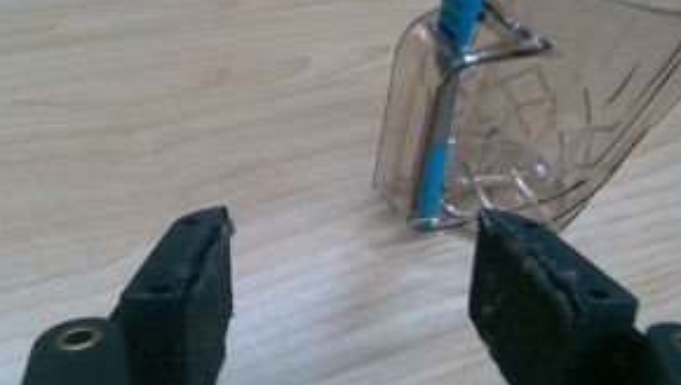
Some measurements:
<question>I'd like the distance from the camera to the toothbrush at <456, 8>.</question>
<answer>approx. 5.1 inches</answer>
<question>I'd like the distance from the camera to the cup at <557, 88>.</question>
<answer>approx. 6.0 inches</answer>
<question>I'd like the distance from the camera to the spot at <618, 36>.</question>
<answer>approx. 5.4 inches</answer>
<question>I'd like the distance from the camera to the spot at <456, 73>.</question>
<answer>approx. 5.5 inches</answer>
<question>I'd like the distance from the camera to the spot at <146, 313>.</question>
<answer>approx. 2.7 inches</answer>
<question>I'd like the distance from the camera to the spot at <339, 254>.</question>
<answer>approx. 7.5 inches</answer>
